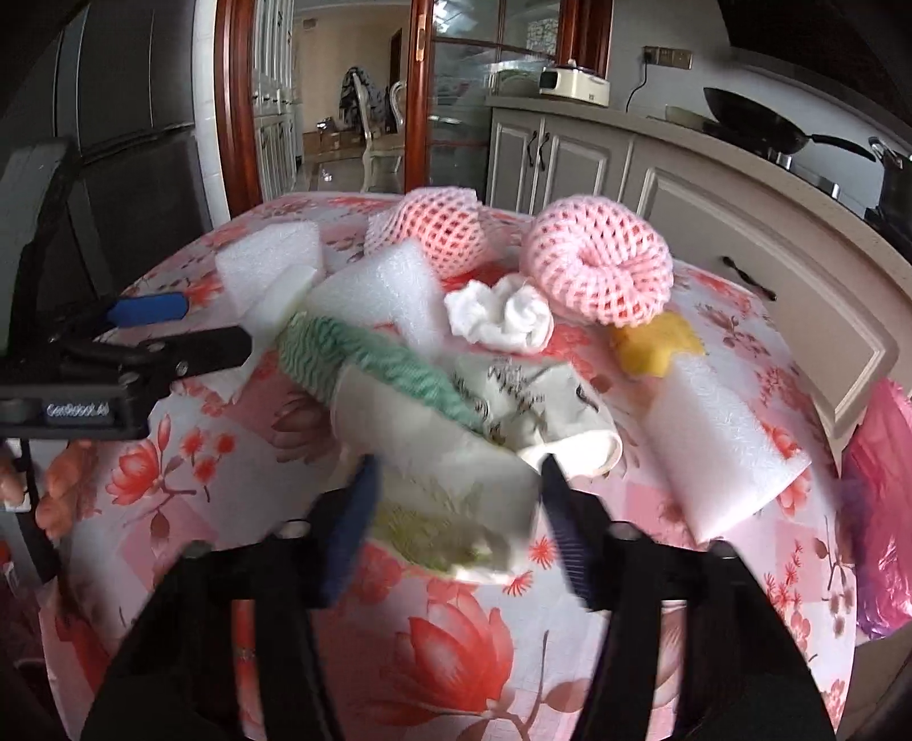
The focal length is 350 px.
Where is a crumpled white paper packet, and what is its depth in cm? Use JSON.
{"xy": [450, 485], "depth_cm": 11.1}
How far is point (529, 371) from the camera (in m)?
0.149
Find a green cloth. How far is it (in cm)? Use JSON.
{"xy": [375, 358], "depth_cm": 14.5}
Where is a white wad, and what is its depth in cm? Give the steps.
Position in the image: (502, 314)
Edges: (450, 326), (550, 309)
Size in the image = √((550 - 450)² + (326 - 309)²) = 101 px
Real size ≈ 6.0 cm
Distance from the camera = focal length · real size / size in the image = 350 · 6.0 / 101 = 20.8 cm
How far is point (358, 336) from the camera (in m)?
0.156
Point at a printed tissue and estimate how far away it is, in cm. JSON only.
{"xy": [536, 399], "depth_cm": 13.7}
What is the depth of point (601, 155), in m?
0.698
